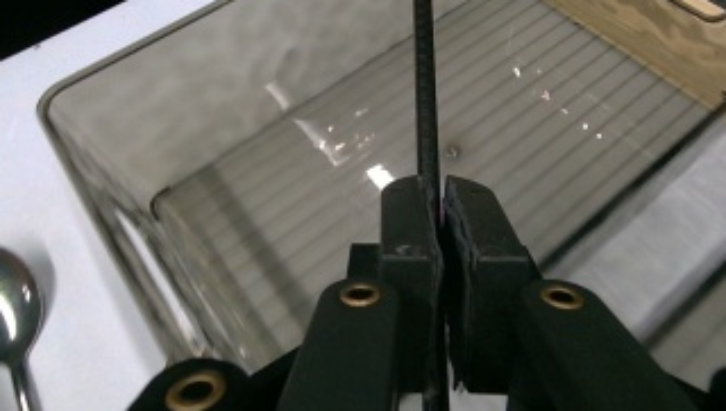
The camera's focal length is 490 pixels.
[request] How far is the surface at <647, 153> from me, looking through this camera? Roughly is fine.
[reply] 9 inches
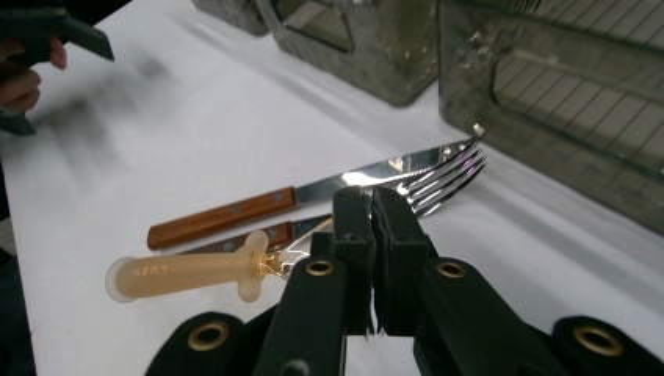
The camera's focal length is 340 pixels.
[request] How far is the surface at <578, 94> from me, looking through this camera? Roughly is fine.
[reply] 7 inches
